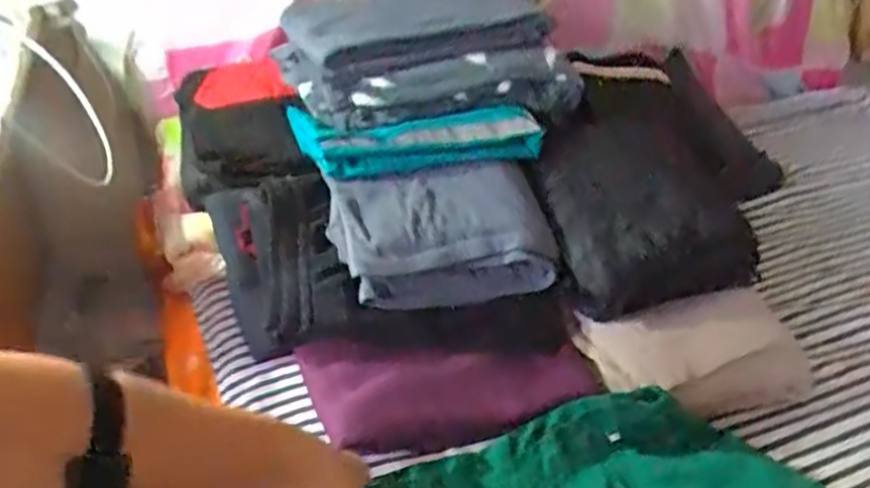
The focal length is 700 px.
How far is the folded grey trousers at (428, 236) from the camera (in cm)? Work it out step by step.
Edges: (327, 237), (546, 220)
Physical size ≈ 25.3 cm
Apparent size = √((546 - 327)² + (237 - 220)²) = 220 px
Depth = focal length · physical size / apparent size = 700 · 25.3 / 220 = 80.5 cm
